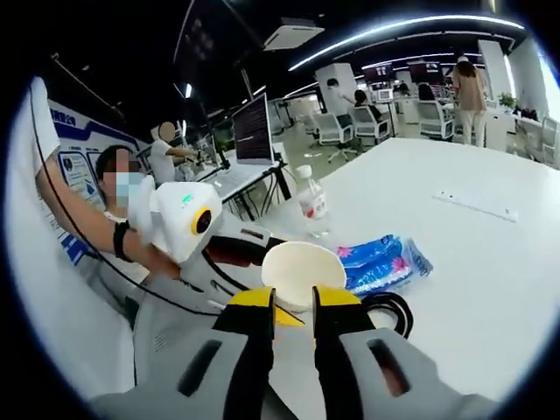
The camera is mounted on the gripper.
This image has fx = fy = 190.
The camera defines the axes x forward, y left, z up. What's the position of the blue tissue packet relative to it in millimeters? (279, -161, -106)
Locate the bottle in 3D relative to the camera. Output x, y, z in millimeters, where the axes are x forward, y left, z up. (386, -48, 6)
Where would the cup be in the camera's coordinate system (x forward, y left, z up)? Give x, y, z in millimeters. (162, -7, -57)
